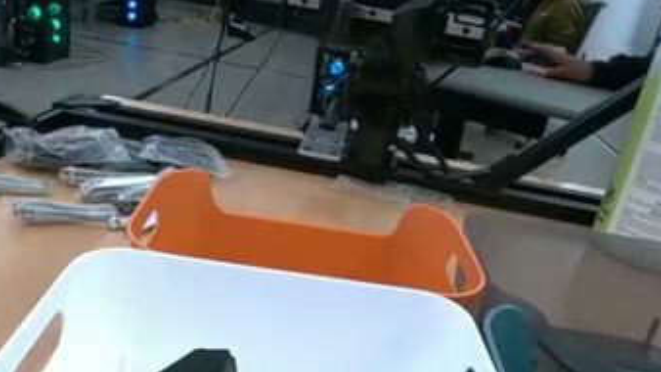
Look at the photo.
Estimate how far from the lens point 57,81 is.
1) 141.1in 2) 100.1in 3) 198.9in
1)
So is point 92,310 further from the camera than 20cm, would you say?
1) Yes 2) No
1)
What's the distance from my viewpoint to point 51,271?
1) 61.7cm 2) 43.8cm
2)
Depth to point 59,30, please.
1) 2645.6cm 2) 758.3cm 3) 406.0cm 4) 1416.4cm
3)
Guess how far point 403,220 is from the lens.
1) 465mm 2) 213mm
1)
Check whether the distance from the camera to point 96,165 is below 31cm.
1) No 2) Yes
1)
